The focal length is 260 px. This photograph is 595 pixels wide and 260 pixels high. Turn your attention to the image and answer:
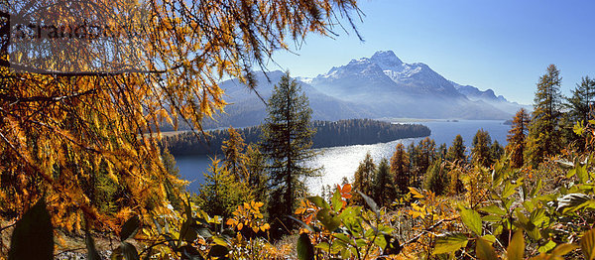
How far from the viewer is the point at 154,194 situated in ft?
6.09

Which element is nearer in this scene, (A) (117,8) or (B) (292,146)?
(A) (117,8)

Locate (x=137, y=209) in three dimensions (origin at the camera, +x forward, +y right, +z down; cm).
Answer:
(184, -113, 56)

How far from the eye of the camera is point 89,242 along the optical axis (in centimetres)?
45

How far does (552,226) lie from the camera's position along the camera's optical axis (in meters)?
0.91

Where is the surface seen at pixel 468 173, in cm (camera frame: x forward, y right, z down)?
(234, 153, 39)

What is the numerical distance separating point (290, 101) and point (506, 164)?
47.5 feet

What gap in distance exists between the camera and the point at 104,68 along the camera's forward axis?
195 centimetres

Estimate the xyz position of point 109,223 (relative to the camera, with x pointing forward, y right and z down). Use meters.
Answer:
(1.27, -0.91, 0.46)

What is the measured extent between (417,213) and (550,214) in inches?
31.6

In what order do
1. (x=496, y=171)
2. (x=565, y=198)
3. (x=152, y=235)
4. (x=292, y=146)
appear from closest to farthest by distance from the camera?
(x=565, y=198) → (x=496, y=171) → (x=152, y=235) → (x=292, y=146)

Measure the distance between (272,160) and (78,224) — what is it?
15192mm

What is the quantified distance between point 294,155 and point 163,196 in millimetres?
13957

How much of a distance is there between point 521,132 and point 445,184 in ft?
30.7

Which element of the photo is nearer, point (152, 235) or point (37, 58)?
point (152, 235)

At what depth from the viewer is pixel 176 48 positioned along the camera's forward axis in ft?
6.38

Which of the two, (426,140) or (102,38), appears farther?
(426,140)

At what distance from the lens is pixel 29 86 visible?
1875 mm

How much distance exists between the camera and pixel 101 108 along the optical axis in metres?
2.00

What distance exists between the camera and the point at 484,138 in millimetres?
34562

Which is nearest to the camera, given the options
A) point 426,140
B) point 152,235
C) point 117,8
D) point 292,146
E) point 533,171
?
point 152,235

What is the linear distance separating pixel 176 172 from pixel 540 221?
25.2 meters

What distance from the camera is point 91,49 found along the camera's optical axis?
2.01 metres
